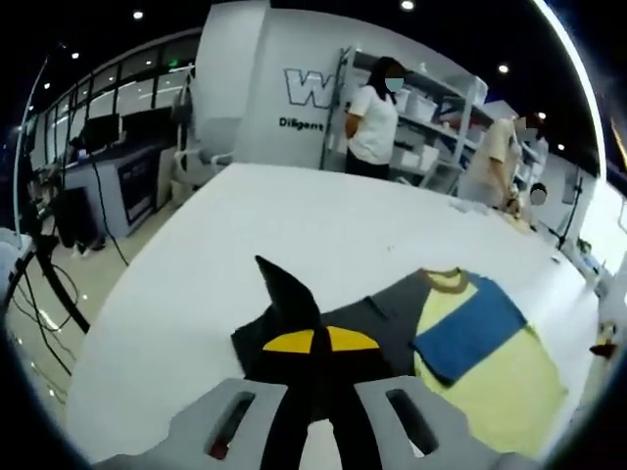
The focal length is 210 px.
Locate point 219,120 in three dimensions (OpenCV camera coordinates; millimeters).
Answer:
(-954, -1109, 1651)

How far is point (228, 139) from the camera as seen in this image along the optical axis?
1.734 meters

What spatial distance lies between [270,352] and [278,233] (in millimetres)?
335

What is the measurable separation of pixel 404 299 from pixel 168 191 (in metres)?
2.484

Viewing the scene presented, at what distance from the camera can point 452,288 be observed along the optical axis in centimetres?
31.8

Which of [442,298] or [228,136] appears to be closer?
[442,298]

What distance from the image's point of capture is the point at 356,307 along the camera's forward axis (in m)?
0.267

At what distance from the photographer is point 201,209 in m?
0.445

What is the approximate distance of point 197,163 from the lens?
186.6cm

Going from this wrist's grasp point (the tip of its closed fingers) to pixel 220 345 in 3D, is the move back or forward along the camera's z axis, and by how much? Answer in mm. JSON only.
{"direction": "forward", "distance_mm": 64}

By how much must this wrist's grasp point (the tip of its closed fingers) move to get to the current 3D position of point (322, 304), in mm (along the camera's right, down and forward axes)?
(9, 42, 144)

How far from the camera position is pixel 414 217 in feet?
1.986

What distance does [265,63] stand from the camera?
1732 millimetres

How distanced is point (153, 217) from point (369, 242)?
2.203 metres

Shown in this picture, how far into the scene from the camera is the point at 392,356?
7.78 inches

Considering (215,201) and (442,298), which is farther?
(215,201)

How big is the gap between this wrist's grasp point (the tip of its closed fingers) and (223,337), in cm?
14.3

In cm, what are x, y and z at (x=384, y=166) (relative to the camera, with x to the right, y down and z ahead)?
(49.7, -50.5, 144.3)

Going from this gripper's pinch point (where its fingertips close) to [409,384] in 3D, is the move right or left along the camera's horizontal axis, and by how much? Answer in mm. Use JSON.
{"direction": "right", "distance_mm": 33}

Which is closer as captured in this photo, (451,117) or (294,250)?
(294,250)

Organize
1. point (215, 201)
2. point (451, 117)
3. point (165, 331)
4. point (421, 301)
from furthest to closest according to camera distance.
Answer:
point (451, 117), point (215, 201), point (421, 301), point (165, 331)

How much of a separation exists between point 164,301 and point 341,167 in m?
2.310

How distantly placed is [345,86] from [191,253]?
1918 millimetres

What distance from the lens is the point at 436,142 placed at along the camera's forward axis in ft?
8.044

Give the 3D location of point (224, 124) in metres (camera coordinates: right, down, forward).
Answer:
(-0.899, -1.061, 1.669)

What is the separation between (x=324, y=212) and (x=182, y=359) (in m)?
0.440

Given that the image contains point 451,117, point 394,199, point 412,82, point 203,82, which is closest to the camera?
point 394,199
